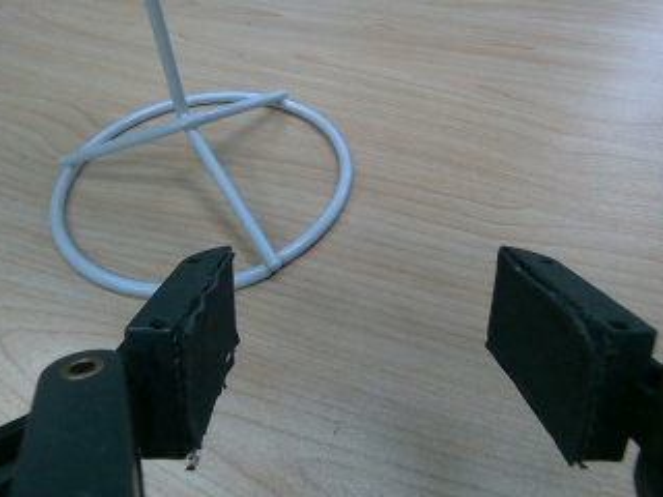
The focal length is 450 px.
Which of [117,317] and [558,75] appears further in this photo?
[558,75]

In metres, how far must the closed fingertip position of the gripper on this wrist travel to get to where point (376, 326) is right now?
0.05

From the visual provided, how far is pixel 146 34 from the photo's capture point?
1.012 ft

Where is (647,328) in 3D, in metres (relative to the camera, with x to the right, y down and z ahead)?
(0.047, 0.012, 0.067)

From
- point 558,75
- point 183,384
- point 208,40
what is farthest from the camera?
point 208,40

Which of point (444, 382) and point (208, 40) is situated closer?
point (444, 382)

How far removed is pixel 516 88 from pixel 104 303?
23.4 cm

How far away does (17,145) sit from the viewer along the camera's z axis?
0.23m

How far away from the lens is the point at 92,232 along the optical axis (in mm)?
187

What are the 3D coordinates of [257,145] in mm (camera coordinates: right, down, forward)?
(-36, -51, 223)

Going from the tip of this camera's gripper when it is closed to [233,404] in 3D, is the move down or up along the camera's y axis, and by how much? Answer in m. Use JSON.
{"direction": "down", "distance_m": 0.040}

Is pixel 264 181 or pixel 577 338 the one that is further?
pixel 264 181

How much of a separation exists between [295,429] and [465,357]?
5.9 cm

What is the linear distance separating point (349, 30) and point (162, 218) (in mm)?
195

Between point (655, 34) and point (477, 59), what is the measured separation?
0.399ft

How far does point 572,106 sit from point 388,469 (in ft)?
0.69

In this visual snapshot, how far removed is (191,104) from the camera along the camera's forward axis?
246 mm

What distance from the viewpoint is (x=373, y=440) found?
0.13 metres

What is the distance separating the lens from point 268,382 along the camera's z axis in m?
0.14

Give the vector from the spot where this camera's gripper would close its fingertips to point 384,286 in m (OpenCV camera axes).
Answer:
(0.012, 0.006, 0.054)

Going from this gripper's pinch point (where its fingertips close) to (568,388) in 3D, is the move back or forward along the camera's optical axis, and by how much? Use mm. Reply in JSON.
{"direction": "back", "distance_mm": 38}

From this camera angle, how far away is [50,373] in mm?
63

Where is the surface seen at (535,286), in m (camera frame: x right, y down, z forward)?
(0.038, 0.007, 0.084)

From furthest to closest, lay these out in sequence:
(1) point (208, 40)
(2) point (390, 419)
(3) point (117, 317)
(1) point (208, 40) → (3) point (117, 317) → (2) point (390, 419)

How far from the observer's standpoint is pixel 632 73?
10.23 inches

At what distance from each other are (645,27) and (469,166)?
7.77 inches

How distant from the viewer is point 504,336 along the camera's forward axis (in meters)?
0.10
